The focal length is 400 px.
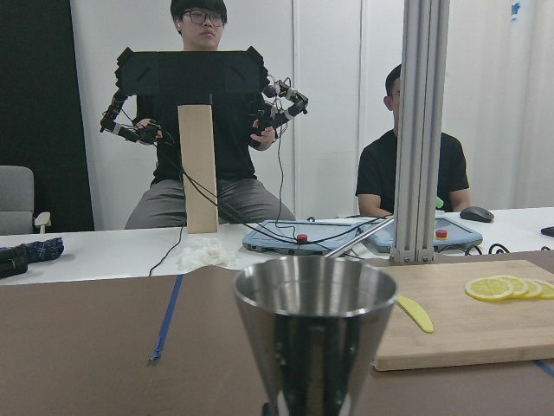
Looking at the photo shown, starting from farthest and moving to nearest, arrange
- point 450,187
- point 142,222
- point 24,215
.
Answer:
point 24,215
point 450,187
point 142,222

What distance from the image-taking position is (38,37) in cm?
213.5

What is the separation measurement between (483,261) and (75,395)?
638 mm

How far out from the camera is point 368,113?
2.600 meters

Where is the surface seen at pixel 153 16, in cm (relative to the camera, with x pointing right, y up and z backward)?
(-70.6, 110.9, -229.5)

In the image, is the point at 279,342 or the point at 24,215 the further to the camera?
the point at 24,215

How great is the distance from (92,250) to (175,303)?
2.223 feet

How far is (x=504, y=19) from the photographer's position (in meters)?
2.473

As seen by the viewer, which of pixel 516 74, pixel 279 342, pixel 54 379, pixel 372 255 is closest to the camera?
pixel 279 342

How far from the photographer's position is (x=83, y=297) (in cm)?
60.0

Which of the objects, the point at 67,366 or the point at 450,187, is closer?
the point at 67,366

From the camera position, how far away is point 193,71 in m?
1.170

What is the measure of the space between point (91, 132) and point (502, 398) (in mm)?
2457

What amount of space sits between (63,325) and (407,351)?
0.422 metres

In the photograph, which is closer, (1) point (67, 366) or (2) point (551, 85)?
(1) point (67, 366)

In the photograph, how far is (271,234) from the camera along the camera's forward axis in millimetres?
1134

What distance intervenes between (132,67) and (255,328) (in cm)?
120.2

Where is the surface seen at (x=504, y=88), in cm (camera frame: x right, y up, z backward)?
(142.4, 76.3, -252.2)

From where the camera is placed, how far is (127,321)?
52.6cm

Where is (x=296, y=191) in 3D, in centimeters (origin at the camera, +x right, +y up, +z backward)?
(12.5, 12.0, -263.4)

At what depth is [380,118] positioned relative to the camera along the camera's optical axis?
8.592 ft

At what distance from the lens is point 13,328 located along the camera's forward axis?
51.4 cm

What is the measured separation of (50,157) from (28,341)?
2.060 meters
